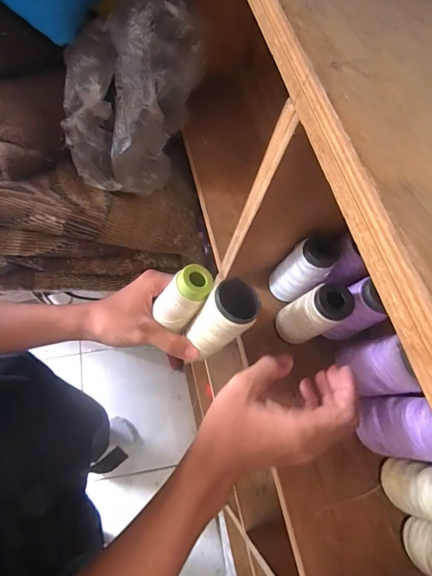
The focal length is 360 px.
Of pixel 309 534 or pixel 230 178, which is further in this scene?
pixel 230 178

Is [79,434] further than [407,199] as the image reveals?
Yes

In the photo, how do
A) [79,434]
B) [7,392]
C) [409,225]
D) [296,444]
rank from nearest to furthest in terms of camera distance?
[409,225] < [296,444] < [7,392] < [79,434]

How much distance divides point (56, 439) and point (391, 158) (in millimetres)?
452

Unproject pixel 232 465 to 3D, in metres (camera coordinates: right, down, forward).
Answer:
(0.009, 0.137, 0.321)

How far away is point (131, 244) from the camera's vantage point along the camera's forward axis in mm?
465

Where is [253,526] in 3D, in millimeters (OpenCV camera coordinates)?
(49, 364, 651)

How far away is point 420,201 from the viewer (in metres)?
0.149

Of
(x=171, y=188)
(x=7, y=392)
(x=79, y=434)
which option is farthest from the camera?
(x=171, y=188)

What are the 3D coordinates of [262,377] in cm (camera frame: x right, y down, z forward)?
(3.6, 7.1, 33.4)

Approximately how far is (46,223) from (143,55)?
22.3 centimetres

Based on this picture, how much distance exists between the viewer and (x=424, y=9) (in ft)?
0.607

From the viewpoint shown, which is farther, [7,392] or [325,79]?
[7,392]

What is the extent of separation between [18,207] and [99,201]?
9.9 cm

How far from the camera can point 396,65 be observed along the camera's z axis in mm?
172

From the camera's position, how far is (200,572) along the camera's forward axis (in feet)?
3.930

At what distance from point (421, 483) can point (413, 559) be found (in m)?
0.074

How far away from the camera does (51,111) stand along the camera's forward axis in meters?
0.380

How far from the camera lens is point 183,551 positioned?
30.9cm

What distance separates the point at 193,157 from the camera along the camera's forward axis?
488 mm

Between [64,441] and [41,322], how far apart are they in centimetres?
17.6

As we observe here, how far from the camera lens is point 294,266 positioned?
0.359m

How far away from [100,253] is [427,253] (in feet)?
1.345
